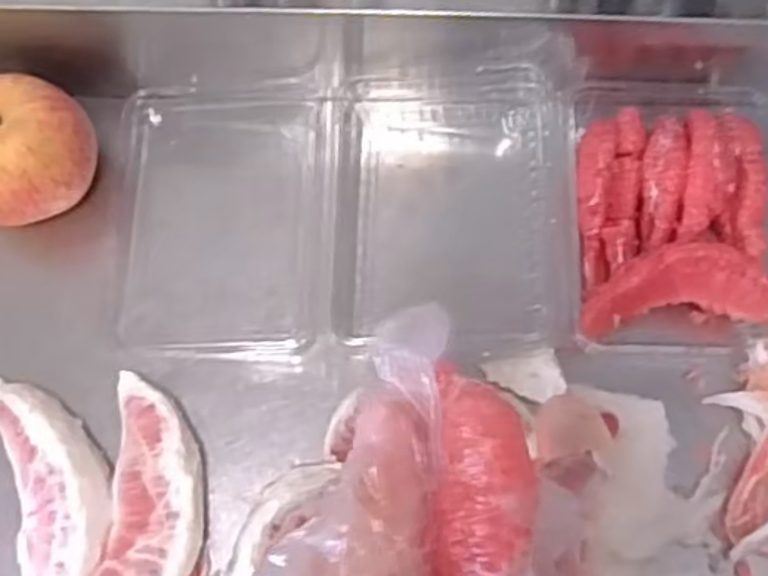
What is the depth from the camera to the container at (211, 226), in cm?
52.2
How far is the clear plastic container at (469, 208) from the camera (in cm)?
51.0
